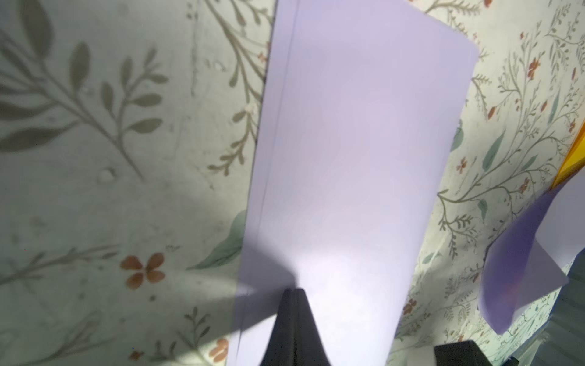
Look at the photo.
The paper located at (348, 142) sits 8.6 cm from the camera.
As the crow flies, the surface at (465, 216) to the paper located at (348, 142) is 13.6 cm.
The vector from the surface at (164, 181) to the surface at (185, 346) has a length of 6.1 cm.
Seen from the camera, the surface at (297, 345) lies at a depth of 6.5 cm.
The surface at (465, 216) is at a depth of 15.6 cm.
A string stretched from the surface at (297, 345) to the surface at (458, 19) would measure 14.9 cm.
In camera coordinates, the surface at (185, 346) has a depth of 7.8 cm.
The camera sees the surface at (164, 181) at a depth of 6.1 cm.
